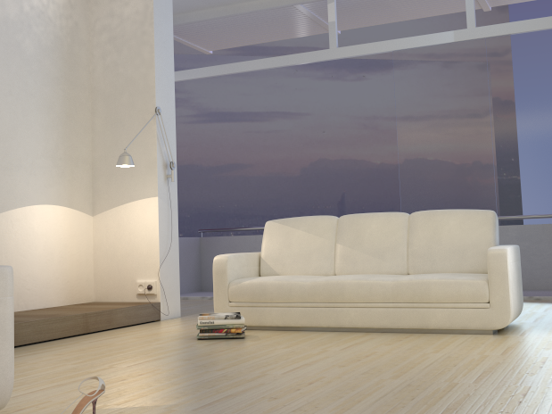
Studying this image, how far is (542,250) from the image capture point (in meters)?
8.21

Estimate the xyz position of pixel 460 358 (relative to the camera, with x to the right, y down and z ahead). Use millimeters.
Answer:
(970, 795, 4301)

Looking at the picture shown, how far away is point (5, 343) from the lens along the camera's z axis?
2819 mm

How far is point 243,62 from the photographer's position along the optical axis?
9.54m

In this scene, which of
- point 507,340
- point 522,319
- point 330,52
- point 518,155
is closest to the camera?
point 507,340

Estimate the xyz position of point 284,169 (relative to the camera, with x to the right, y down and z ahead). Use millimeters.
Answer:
(154, -659, 14054)

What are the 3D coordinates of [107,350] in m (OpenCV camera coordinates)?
(-1.06, 0.90, 4.97)

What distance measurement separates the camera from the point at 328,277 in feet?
19.1

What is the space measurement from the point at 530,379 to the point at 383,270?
2.55 metres

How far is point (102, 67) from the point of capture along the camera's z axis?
725 centimetres

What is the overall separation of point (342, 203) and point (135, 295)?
25.5 feet

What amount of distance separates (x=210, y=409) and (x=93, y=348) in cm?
220

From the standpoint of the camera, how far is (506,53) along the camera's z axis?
27.6 feet

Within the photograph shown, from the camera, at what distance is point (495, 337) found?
16.9ft

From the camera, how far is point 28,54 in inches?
255

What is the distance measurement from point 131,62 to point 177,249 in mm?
1767

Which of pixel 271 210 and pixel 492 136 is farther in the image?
pixel 271 210

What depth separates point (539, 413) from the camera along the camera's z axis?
2916 millimetres

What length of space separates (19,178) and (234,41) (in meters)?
5.34

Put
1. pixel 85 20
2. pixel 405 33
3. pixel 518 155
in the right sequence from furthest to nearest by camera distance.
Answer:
pixel 405 33, pixel 518 155, pixel 85 20

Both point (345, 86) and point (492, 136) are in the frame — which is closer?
point (492, 136)

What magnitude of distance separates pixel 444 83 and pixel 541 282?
2292 millimetres

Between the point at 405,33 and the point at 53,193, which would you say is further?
the point at 405,33
